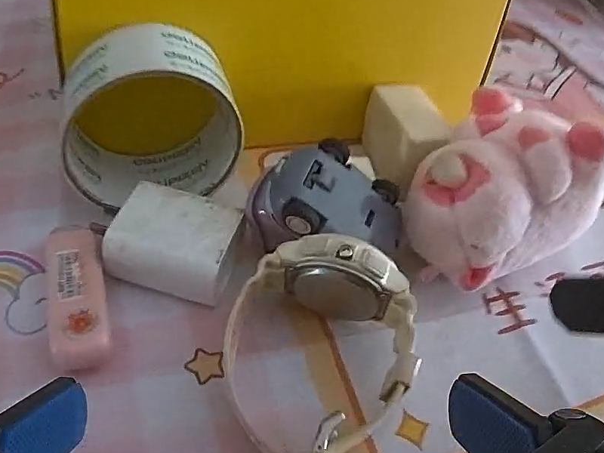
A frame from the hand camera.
For the grey toy car to end up at the white charger block seen at (170, 239), does it shift right or left?
Answer: left
Someone wants to drag the white charger block seen at (170, 239) to the white wristwatch. Do they drag it right or left in the picture?
Answer: right
Is the width of the white charger block seen at (170, 239) smaller than 80 mm? (yes/no)
Answer: yes
Going by the picture alone, is the grey toy car up or down from the white wristwatch? One word.
Answer: up
